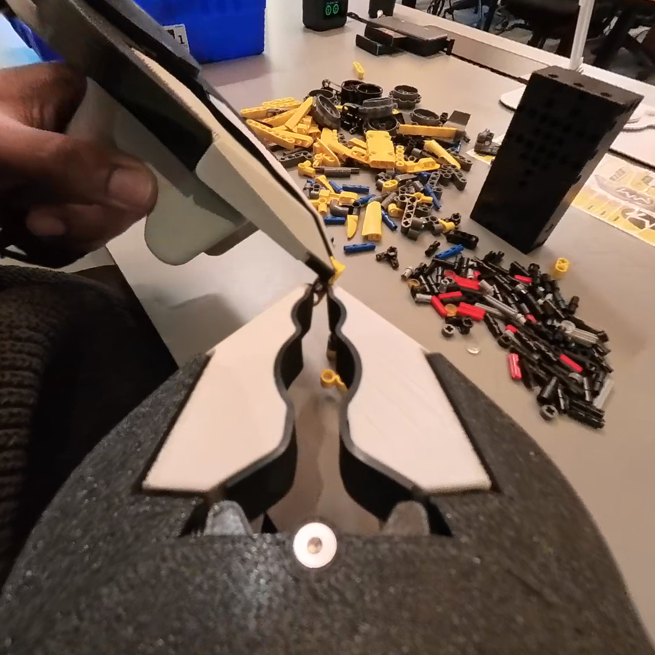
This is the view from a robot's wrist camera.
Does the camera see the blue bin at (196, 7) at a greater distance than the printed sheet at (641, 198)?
Yes.
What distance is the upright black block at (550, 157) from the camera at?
225 millimetres.
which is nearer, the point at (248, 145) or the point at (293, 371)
The point at (293, 371).
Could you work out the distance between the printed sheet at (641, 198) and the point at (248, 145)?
368 millimetres.
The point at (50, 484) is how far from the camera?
122 millimetres.
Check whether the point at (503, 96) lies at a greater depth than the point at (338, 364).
Yes.
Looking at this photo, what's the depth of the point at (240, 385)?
86 millimetres.
